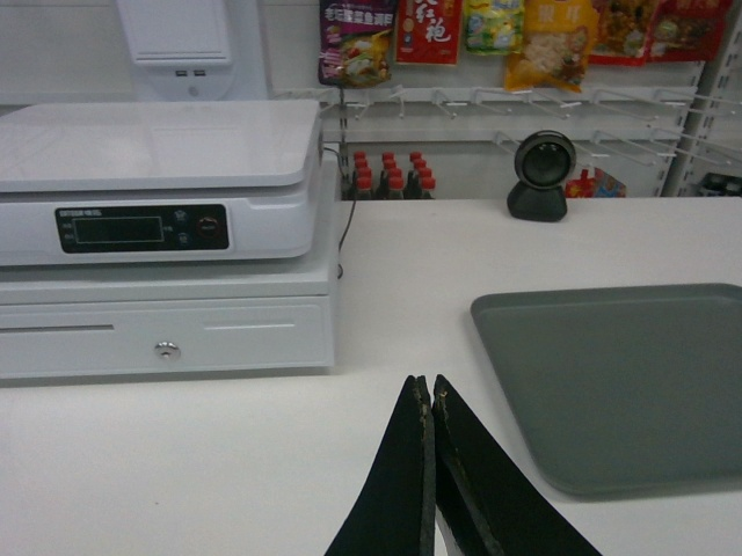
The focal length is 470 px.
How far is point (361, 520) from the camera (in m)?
0.06
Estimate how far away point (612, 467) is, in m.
0.35
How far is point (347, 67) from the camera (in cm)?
103.9
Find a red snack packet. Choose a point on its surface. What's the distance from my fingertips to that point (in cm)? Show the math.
Where the fingertips would meet: pixel (422, 393), depth ≈ 10.0 cm
Red snack packet: pixel (427, 30), depth ≈ 102.3 cm
Forward = object depth - fingertip depth = 102.3 - 10.0 = 92.3 cm
Right of the fingertips ≈ 9.0 cm
Down from the fingertips ≈ -58.9 cm
Total distance = √(forward² + right² + down²) = √(92.3² + 9.0² + (-58.9)²) = 109.9 cm
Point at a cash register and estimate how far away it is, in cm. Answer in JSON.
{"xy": [164, 220], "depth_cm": 35.5}
